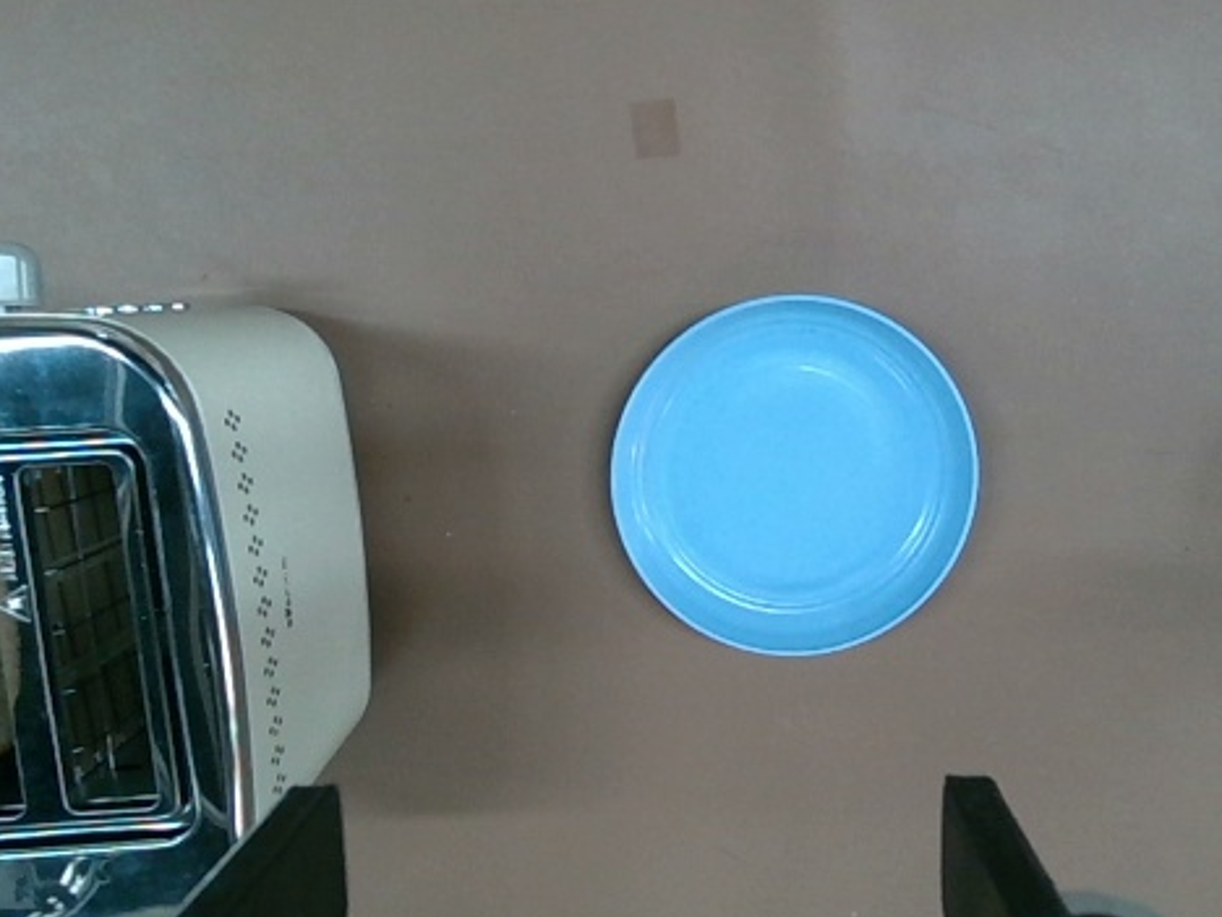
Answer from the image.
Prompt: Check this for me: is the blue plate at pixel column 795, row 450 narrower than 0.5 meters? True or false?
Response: True.

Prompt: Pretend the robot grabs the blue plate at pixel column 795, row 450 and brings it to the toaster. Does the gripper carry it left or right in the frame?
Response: Left.

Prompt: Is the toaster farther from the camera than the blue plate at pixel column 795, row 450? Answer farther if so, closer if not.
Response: Closer.

